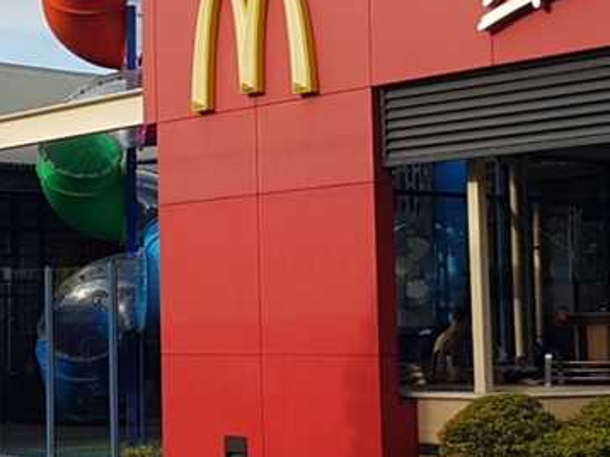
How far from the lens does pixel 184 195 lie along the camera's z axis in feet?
52.3

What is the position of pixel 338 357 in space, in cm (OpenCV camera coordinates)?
(29, 113, 1442)

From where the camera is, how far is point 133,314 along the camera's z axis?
56.8 feet

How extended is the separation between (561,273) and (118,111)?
519 cm

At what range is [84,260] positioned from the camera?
25.8 metres

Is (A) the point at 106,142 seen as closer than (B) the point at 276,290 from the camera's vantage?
No

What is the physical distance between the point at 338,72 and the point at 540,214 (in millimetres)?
4122

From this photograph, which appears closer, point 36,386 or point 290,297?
point 290,297

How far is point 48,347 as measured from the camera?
18.1 meters

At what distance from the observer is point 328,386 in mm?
14489

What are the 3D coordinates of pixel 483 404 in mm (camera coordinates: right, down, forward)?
(1442, 1421, 13224)

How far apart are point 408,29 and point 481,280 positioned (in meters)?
2.25

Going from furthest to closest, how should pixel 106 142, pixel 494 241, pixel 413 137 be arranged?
1. pixel 106 142
2. pixel 494 241
3. pixel 413 137

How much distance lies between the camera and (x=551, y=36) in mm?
12765

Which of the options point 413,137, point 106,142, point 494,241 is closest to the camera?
point 413,137

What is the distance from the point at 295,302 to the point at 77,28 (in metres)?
6.02

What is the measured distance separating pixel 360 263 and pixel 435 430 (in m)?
1.58

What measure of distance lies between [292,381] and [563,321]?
3.44m

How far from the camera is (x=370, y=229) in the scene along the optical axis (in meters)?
14.2

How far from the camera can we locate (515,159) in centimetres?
1706

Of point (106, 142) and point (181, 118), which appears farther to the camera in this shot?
point (106, 142)

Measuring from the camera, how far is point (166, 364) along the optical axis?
16165 mm

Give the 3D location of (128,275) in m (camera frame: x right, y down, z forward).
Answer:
(-1.89, 0.50, 17.49)
